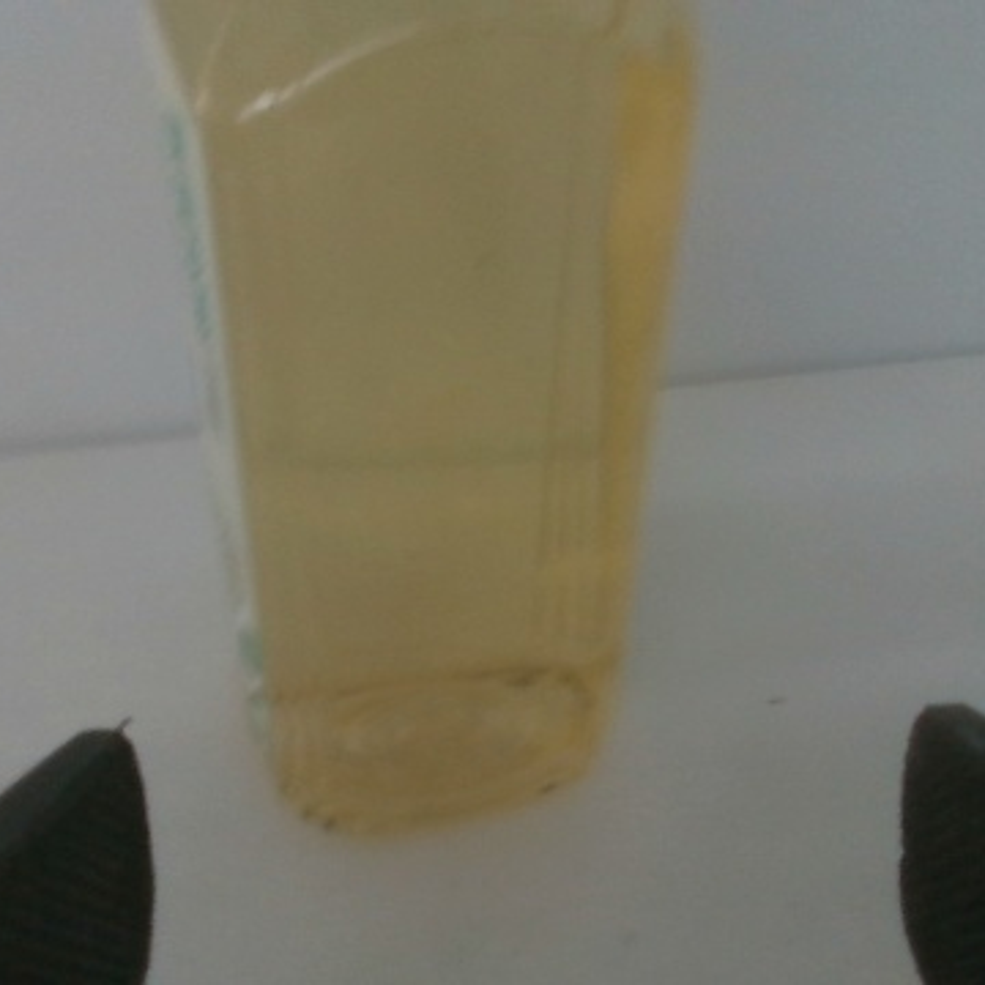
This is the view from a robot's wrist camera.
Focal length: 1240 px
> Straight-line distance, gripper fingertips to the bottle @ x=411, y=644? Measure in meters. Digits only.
0.115
